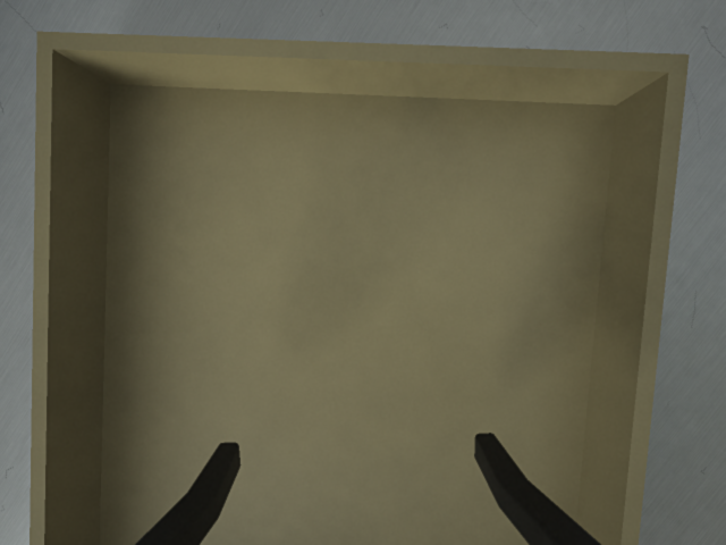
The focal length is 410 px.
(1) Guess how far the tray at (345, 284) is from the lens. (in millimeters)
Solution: 161
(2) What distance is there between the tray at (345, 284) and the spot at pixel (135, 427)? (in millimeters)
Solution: 106
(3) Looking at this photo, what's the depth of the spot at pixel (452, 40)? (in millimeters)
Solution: 156
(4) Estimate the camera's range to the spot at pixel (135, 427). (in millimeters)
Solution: 169
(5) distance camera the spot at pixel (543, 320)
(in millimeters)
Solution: 157
